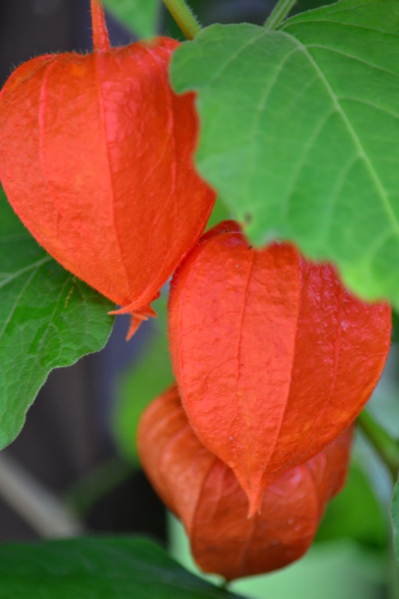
the orange papery husk at x=270, y=353 camera distance = 0.256 m
the orange papery husk at x=270, y=353_width = 0.046 m
